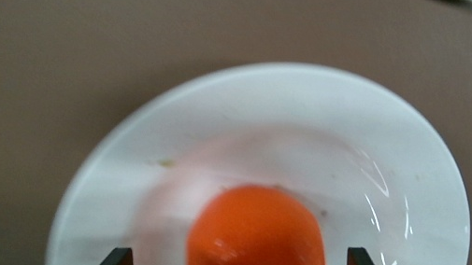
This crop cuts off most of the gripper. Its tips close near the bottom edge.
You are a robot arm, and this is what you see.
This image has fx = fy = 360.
gripper to the plate near (336, 133): go left or go right?
1) left 2) right
2)
Tell me the gap between the fingertips and the orange near (256, 259). Answer in cm.
0.9 centimetres
The plate near (336, 133): how far in front of the fingers, along the direction the hand points?
1) 1.2 centimetres 2) 3.2 centimetres 3) 2.0 centimetres 4) 0.8 centimetres
2)
